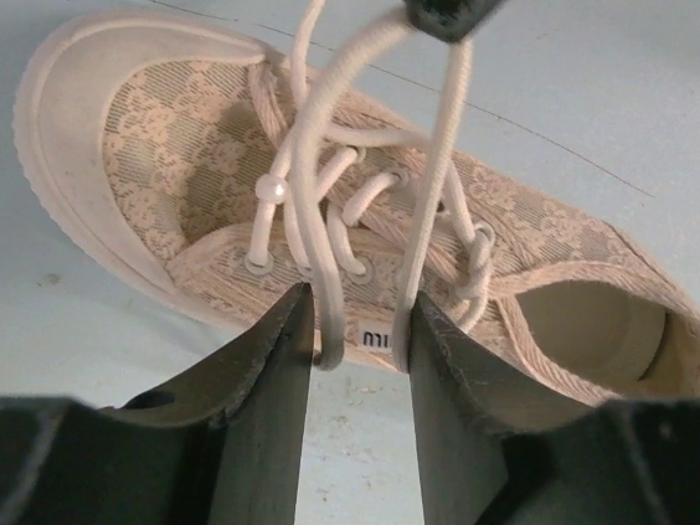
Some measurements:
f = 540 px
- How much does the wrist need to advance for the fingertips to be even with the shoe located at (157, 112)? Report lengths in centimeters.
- 5.2 cm.
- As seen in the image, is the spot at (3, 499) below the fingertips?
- Yes.
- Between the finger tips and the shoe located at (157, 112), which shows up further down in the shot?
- The finger tips.
